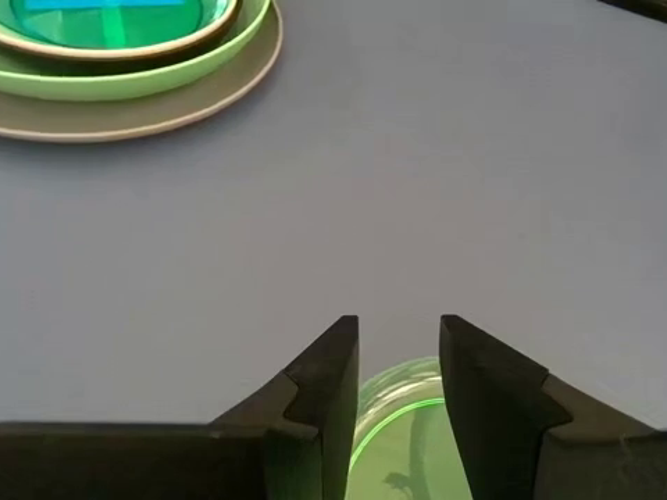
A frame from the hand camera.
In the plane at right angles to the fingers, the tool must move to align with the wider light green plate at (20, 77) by 18.8 centimetres to the left and 6.3 centimetres up.
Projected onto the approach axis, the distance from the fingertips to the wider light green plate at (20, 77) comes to 15.5 centimetres.
